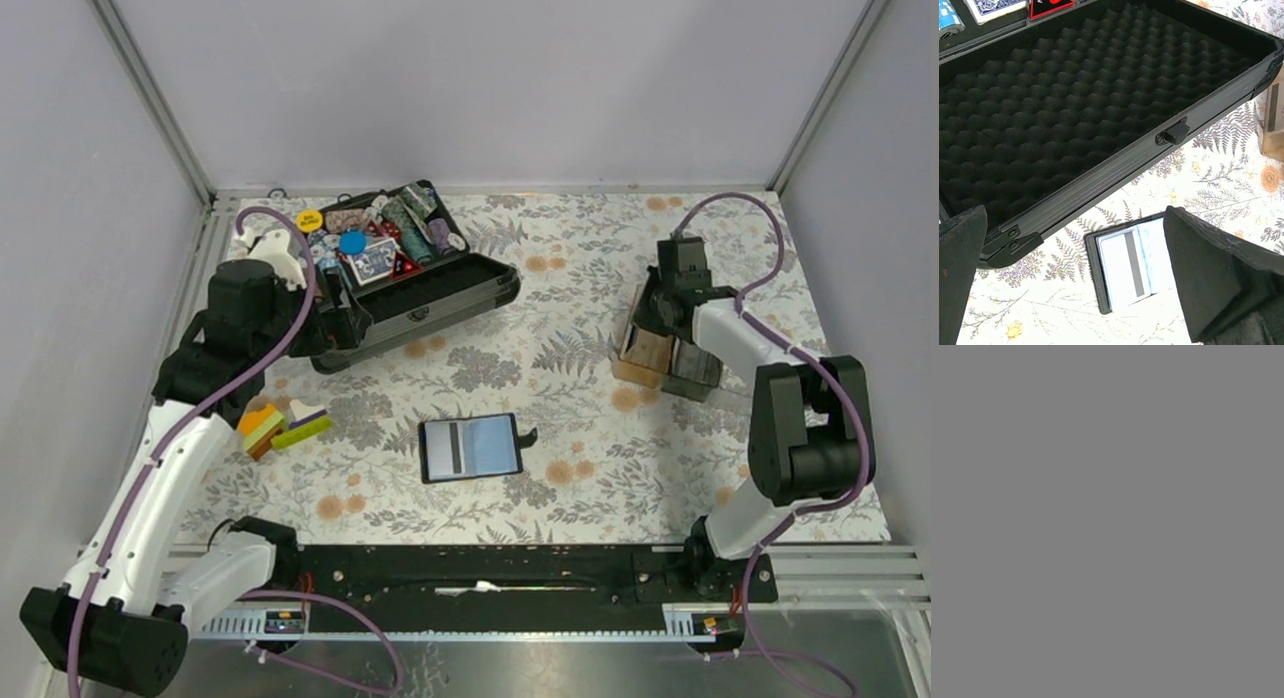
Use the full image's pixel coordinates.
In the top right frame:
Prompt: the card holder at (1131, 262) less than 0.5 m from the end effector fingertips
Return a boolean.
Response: True

